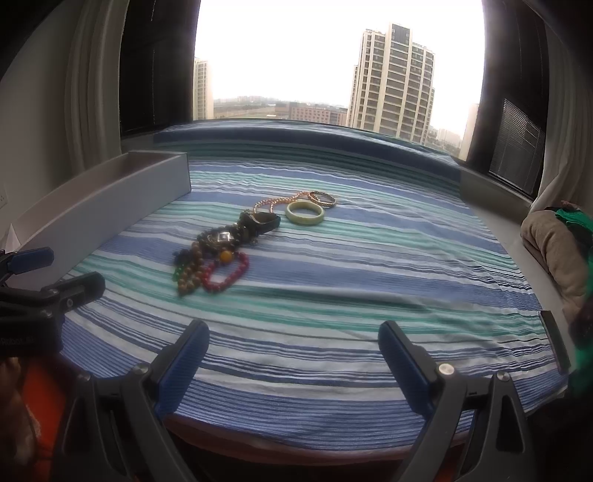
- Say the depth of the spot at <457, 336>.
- 0.235 m
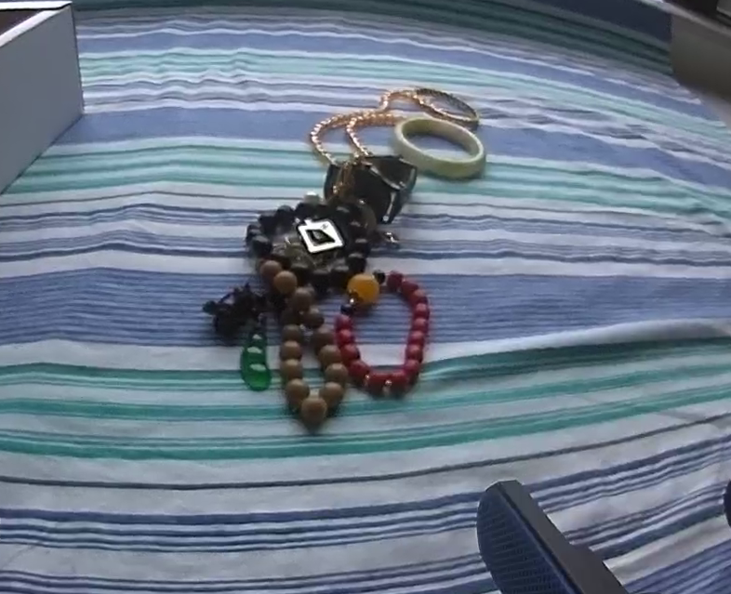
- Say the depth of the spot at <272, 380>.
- 0.265 m
